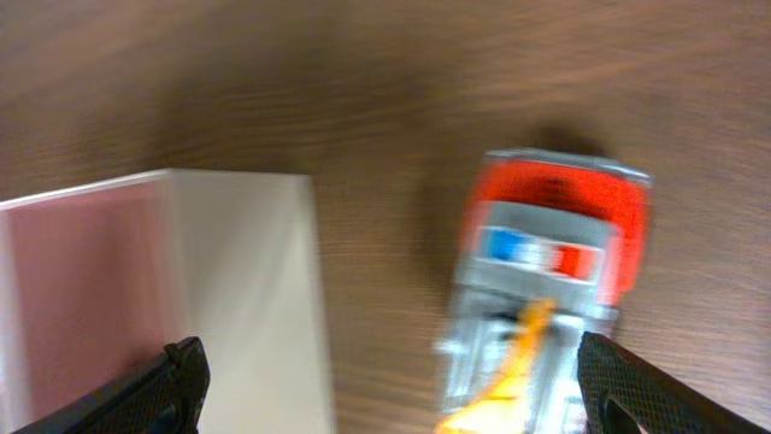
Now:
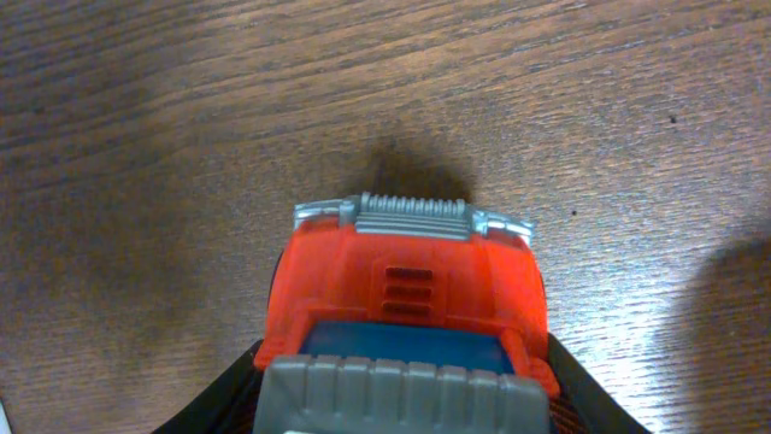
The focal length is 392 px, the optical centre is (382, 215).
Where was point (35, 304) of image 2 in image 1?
[342, 207]
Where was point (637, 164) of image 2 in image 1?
out of view
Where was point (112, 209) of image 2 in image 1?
[395, 155]
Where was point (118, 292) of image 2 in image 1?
[390, 205]
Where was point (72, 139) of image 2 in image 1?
[379, 113]
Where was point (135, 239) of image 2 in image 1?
[405, 174]
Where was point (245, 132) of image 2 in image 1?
[484, 113]
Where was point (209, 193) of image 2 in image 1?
[455, 149]
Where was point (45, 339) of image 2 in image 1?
[344, 228]
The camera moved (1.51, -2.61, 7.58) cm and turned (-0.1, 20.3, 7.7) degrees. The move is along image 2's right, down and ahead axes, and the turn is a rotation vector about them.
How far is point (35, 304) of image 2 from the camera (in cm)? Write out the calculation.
Same point in image 1: (342, 207)
Lens distortion: small
With the camera's turn undone = (342, 207) rotated by (0.1, -20.3, -7.7) degrees = (189, 222)
Parallax in x = 189 - 35 = 154 px
Pixels from centre = 189 - 382 = -193 px
Depth = (focal length * move right - pixels from centre * move ahead) / parallax = (392 * 1.51 - (-193) * 7.58) / 154 = (591.92 - (-1462.94)) / 154 = 2054.86 / 154 = 13.3 cm
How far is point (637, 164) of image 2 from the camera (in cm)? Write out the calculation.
Same point in image 1: out of view, so can't triangulate
Depth by eye ~ 10.6 cm
